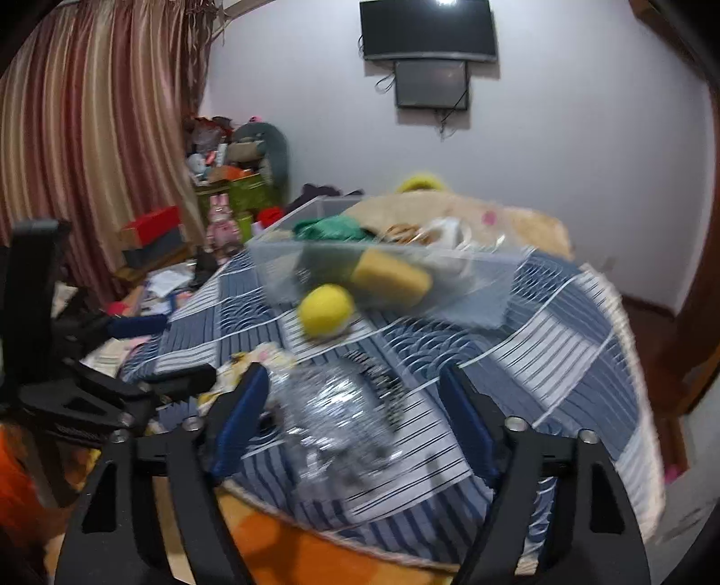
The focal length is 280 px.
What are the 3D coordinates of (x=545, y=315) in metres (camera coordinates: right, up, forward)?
(0.177, -0.015, 0.210)

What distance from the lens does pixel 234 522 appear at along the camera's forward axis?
0.401 feet

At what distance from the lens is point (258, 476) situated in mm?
141

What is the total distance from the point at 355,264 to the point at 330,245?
0.087ft

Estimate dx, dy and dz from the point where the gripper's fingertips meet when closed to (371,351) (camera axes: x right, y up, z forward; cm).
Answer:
(1.5, -0.6, 9.4)

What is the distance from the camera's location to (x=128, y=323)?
17.3 cm

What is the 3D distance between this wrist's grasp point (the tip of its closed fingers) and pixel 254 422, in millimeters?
54

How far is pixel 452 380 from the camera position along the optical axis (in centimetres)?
9.7

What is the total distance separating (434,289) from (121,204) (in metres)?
1.822

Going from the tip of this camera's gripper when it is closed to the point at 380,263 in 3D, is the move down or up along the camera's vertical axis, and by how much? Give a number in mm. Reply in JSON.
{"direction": "up", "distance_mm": 65}

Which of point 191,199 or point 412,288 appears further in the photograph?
point 191,199

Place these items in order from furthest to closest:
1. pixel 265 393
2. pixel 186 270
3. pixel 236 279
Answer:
pixel 186 270 → pixel 236 279 → pixel 265 393

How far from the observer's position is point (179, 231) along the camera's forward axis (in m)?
1.031

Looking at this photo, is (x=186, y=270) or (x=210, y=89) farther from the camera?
(x=210, y=89)

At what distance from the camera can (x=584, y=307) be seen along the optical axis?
0.660ft

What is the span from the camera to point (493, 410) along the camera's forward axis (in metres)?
0.077

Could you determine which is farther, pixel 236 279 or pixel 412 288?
pixel 236 279

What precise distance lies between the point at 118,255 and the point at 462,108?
81.56 inches

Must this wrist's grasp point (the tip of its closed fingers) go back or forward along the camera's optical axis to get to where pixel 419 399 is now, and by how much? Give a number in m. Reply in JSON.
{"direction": "forward", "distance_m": 0.047}

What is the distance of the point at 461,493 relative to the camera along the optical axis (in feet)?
0.381

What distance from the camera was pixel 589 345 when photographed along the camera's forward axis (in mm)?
167

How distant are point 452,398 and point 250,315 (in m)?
0.250

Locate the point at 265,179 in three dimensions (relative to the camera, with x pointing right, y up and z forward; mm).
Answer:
(-550, 760, 1600)

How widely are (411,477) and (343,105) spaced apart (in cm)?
175.7

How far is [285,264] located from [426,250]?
134 millimetres

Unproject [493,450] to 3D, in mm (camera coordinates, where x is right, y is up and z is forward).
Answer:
(40, -43, 63)

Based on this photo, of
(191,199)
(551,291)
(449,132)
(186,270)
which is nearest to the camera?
(551,291)
